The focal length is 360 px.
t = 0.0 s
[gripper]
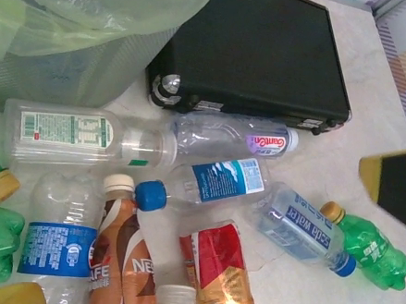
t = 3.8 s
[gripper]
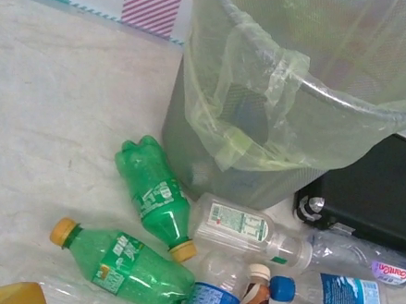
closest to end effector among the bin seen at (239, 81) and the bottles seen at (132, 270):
bin
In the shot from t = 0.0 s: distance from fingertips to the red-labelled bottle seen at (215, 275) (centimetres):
27.9
